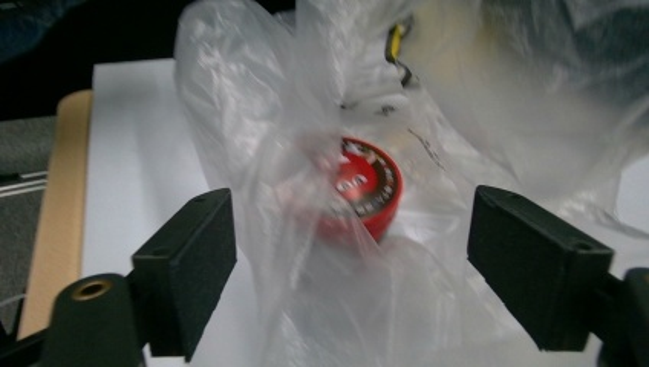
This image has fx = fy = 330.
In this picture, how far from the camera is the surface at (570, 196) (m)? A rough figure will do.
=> 0.26 m from the camera.
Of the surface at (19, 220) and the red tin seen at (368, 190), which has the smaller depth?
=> It looks like the red tin seen at (368, 190) is nearer.
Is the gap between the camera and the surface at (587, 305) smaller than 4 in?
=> yes
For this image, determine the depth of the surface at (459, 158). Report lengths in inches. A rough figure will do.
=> I'd say 11 in.
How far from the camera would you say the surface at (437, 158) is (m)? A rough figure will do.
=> 0.29 m.
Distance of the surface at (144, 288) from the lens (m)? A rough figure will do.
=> About 0.06 m from the camera.
